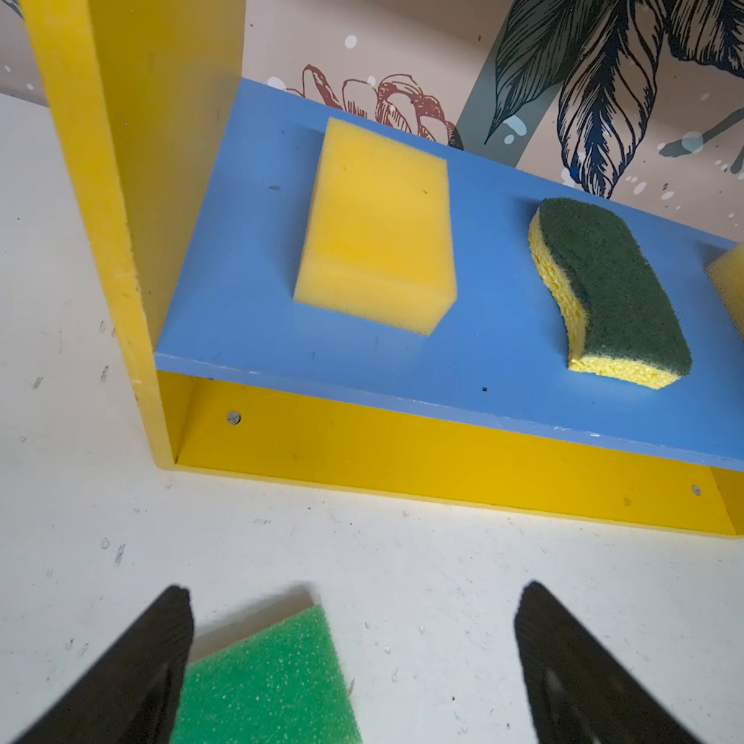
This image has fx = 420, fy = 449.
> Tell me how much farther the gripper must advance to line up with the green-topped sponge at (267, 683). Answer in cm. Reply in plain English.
Ignoring sideways offset, the green-topped sponge at (267, 683) is ahead of the fingertips along the gripper's pointing direction by 7.2 cm.
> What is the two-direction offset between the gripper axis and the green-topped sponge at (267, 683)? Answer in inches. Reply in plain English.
To center the green-topped sponge at (267, 683) on the tool axis, the gripper moves 1.8 in left and 6.5 in down.
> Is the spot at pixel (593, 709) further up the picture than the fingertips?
No.
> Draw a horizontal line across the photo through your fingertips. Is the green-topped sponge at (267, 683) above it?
No.
